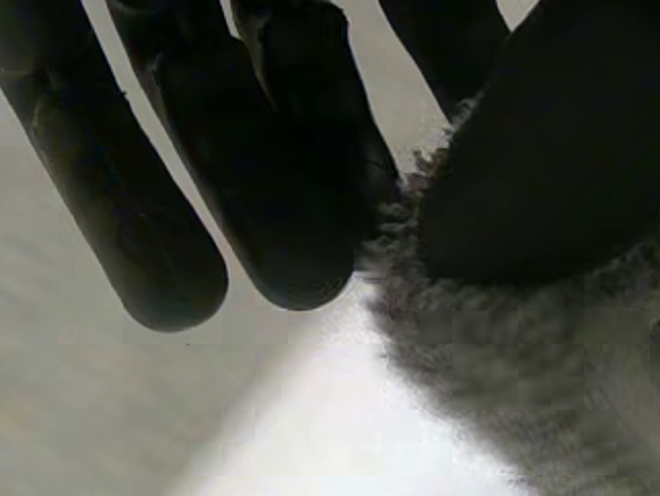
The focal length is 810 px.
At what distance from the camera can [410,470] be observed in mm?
463

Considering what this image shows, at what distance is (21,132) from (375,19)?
300mm

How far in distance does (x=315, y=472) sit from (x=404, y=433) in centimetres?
7.5

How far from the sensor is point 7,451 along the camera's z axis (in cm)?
60.5

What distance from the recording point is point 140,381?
0.641 meters

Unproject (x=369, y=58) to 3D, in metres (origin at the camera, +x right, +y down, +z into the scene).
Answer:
(0.034, -0.160, 0.703)

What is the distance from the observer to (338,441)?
0.538 meters

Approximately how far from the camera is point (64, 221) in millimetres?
614

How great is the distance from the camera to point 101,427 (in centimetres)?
63.1

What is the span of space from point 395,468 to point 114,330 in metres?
0.268

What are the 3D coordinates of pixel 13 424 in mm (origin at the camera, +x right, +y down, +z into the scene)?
(-234, 132, 606)

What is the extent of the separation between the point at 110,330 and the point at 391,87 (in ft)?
1.024

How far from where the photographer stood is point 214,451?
0.657 metres

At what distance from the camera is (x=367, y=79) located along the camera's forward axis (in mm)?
703

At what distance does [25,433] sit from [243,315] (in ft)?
0.614

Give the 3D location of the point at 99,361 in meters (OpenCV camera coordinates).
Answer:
(-0.176, 0.088, 0.628)

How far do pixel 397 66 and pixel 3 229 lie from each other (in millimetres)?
346

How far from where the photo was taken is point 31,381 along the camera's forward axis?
2.001 feet
